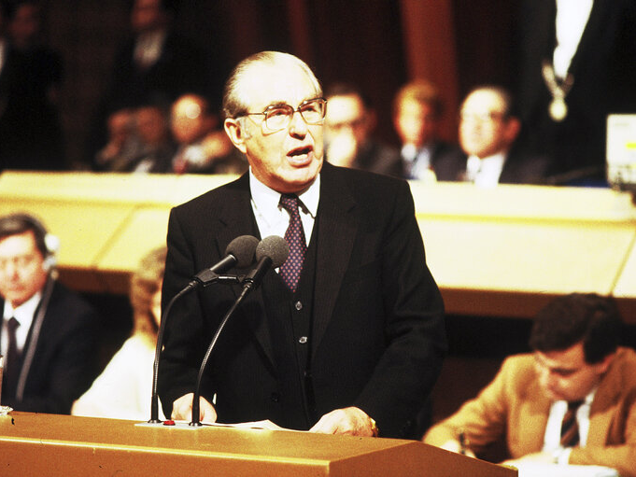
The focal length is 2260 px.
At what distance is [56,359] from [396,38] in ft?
26.3

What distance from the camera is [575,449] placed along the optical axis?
21.9ft

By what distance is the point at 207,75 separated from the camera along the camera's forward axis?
1334cm

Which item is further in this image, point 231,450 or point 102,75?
point 102,75

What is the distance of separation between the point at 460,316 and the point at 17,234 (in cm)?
171

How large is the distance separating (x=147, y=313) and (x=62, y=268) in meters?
1.49

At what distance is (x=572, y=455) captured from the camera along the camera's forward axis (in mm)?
6656

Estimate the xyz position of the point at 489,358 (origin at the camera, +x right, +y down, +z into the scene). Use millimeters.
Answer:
(618, 433, 8109)

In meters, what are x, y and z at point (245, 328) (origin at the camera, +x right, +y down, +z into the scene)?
(-0.15, 0.18, 4.57)

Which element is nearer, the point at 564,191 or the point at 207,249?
the point at 207,249

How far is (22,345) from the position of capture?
27.4 ft

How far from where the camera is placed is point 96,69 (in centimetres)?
1755

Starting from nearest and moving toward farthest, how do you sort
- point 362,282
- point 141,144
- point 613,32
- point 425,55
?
point 362,282 < point 613,32 < point 141,144 < point 425,55

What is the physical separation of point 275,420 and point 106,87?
13.0 m

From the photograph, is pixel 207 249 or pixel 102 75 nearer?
pixel 207 249

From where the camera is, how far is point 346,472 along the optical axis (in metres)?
3.25

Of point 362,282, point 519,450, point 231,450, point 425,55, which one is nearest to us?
point 231,450

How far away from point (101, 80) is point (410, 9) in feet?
10.6

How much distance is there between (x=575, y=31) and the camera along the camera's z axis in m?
9.53

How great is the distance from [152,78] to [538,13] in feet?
12.4

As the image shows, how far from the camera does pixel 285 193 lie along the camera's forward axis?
4.68 m

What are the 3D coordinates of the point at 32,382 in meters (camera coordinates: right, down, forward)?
(-1.03, 0.52, 8.16)

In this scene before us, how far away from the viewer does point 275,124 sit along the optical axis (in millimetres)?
4473
